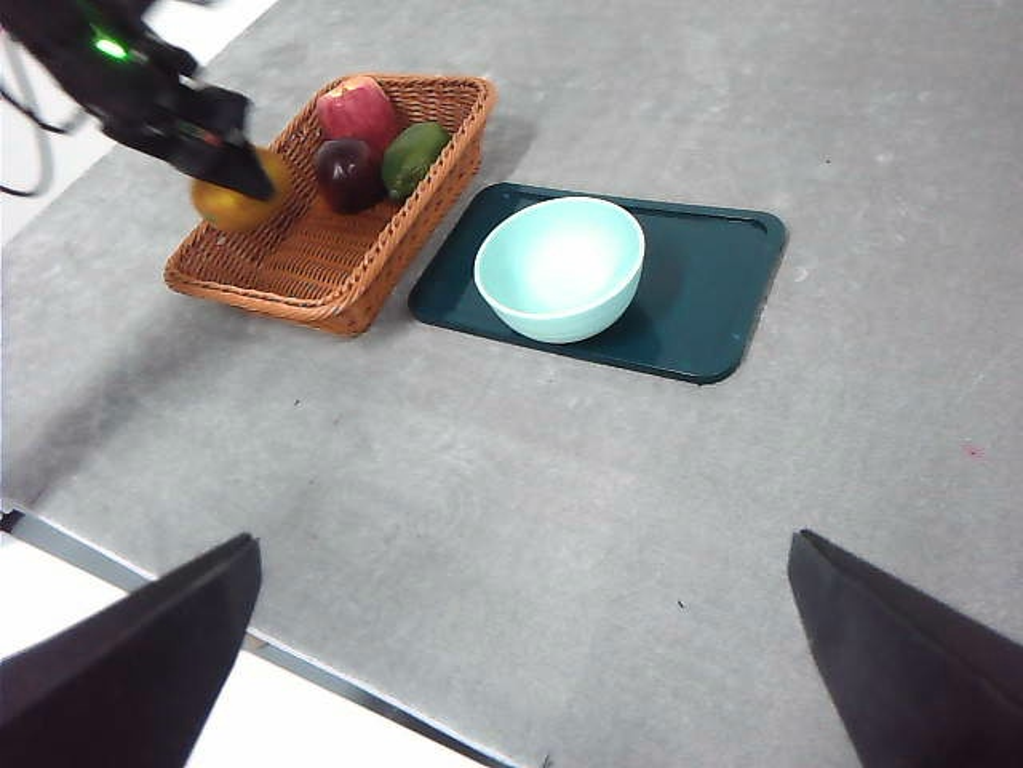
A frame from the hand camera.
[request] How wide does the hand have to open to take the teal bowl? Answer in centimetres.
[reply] approximately 12.0 centimetres
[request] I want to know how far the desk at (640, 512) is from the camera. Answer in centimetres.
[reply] approximately 43.6 centimetres
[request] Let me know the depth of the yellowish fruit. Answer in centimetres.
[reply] approximately 56.6 centimetres
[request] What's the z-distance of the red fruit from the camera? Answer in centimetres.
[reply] approximately 65.6 centimetres
